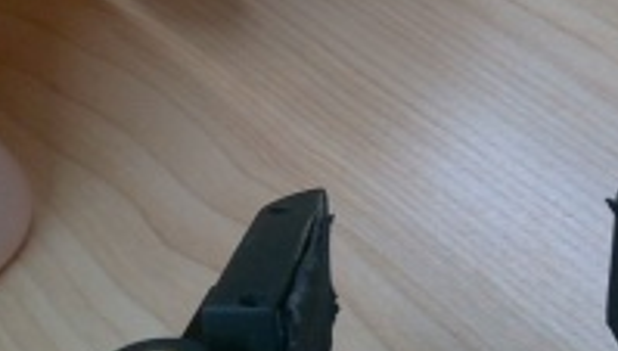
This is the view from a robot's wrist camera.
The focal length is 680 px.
Could you estimate how far pixel <392, 82> is from the camera, in m? Return JSON.
Answer: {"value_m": 0.191}
Next: pixel <91, 97> or pixel <234, 290>, which is closer to the camera? Return JSON.
Answer: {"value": "pixel <234, 290>"}
At what distance from the camera does pixel <442, 312> appear, in m? Return JSON.
Answer: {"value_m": 0.155}
Tell which is farther away: pixel <448, 150> or pixel <302, 349>. Return JSON.
Answer: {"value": "pixel <448, 150>"}
how far away is pixel <249, 57> from the camera in this shot
I need it in m. Return JSON.
Answer: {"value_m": 0.208}
Give an estimate of the distance between pixel <91, 97> and pixel <392, 82>. I need it in m. Return JSON.
Answer: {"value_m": 0.091}
